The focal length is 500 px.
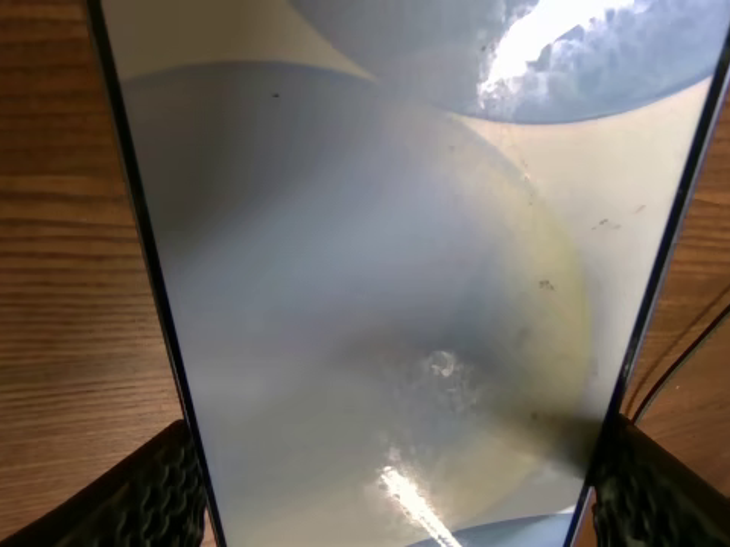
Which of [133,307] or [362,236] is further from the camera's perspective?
[133,307]

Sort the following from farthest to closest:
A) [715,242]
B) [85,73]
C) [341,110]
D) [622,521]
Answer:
1. [715,242]
2. [85,73]
3. [622,521]
4. [341,110]

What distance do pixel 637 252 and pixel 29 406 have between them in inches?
8.95

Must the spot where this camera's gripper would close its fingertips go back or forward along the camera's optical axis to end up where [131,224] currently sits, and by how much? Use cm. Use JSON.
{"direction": "forward", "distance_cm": 8.9}

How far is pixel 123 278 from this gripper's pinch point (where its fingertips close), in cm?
13.9

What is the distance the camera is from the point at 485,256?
0.070 m

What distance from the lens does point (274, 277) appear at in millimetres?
72

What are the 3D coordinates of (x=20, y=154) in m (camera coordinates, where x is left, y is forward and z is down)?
(0.114, 0.165, -0.039)

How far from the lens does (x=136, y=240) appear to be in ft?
0.616

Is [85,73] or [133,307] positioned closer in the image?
[85,73]

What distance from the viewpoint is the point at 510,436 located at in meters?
0.087

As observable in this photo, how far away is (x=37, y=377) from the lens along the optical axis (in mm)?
199

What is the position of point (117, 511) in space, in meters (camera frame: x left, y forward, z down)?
(0.031, 0.063, 0.030)

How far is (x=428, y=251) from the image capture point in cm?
7.0

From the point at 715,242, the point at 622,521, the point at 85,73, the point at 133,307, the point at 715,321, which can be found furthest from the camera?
the point at 715,321

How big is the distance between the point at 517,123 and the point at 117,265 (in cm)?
17.1

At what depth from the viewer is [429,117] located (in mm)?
62

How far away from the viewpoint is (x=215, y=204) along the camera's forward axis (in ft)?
0.222

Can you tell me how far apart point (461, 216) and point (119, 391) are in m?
0.195

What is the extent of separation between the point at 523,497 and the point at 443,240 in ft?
0.189

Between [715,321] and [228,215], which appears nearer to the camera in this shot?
[228,215]

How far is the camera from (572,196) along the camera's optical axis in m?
0.066

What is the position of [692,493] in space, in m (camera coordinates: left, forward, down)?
(-0.044, 0.065, 0.030)

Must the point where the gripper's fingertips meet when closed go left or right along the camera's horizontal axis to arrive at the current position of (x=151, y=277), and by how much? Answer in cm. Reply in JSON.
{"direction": "left", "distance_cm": 3.3}

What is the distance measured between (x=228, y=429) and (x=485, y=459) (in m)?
0.046

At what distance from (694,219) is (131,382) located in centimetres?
30.2

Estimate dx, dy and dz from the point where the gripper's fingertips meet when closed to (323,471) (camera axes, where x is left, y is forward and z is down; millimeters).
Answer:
(10, -4, 3)
